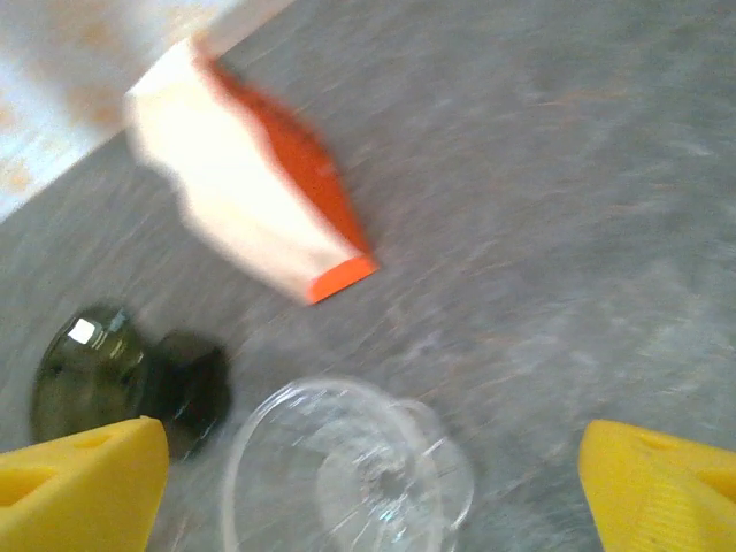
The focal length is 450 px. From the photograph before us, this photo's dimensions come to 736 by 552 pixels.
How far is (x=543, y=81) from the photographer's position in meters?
0.297

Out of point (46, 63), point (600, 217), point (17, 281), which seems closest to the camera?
point (600, 217)

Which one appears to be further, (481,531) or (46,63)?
(46,63)

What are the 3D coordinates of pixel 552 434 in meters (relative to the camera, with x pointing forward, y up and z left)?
(0.232, -0.084, -0.094)

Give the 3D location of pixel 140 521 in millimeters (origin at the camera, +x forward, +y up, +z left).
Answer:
(84, -47, 44)

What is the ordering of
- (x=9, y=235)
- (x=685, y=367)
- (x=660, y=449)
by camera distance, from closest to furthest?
(x=660, y=449) → (x=685, y=367) → (x=9, y=235)

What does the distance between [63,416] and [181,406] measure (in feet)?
0.254

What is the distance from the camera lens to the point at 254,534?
0.692ft

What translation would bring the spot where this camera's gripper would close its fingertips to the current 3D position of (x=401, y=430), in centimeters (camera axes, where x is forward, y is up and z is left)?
(9.1, -3.0, -1.2)

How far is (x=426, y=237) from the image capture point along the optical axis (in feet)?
0.980

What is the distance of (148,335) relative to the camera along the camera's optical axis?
1.260ft

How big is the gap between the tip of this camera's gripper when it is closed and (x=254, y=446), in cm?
14.5

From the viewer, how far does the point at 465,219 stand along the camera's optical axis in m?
0.291

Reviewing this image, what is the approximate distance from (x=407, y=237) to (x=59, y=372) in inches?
9.92

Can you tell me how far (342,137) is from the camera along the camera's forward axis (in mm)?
358

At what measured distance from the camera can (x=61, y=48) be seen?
16.68 inches

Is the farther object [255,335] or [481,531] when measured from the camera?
[255,335]

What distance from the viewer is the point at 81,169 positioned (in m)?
0.519

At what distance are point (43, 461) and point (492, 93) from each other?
12.43 inches

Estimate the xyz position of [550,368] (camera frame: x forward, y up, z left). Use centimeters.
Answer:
(24.2, -5.2, -9.6)

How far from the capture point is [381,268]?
306mm

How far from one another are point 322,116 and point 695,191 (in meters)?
0.269

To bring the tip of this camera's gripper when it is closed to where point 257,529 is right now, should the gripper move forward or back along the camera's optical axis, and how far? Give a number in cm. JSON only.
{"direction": "forward", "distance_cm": 12.0}

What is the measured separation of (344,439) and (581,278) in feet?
0.550

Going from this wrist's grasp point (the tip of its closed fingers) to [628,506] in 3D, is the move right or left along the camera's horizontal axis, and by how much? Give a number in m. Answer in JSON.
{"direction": "right", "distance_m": 0.044}

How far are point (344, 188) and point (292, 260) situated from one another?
0.089 meters

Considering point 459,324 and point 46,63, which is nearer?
point 459,324
